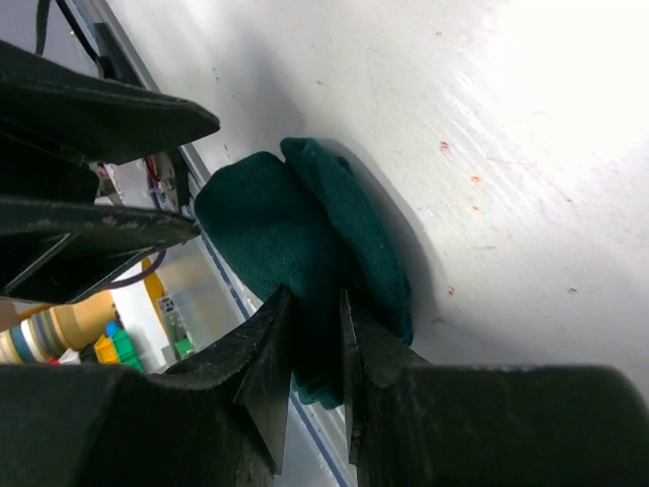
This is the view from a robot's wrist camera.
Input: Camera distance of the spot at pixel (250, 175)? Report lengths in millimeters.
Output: 149mm
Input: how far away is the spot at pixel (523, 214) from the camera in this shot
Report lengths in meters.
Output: 0.089m
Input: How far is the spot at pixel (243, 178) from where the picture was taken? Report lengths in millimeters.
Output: 148mm
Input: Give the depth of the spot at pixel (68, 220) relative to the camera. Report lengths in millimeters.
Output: 114mm
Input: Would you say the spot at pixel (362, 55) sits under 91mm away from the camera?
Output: no
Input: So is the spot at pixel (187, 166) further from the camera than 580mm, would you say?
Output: no
